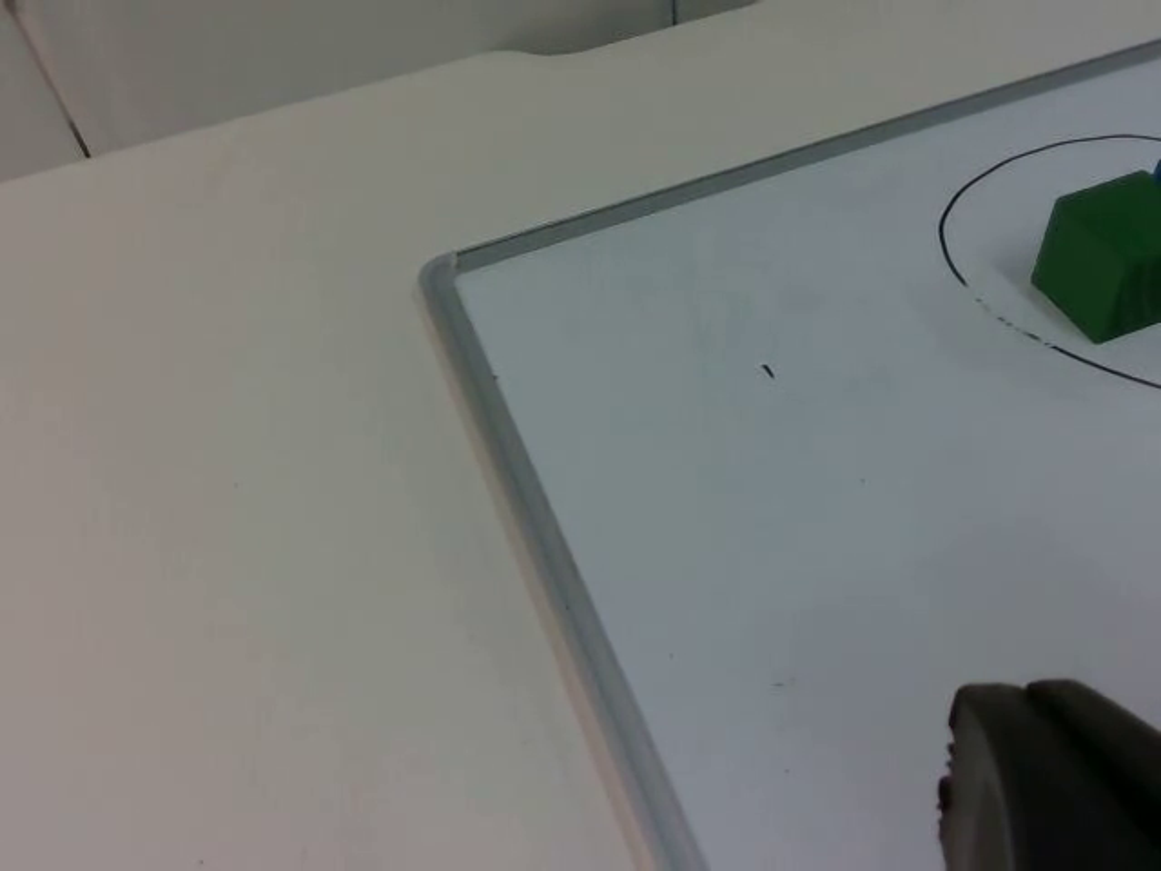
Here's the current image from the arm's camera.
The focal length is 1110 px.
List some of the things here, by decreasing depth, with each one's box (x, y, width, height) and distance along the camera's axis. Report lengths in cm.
- green cube: [1032, 172, 129, 171], 49.1 cm
- whiteboard: [428, 47, 733, 824], 49.0 cm

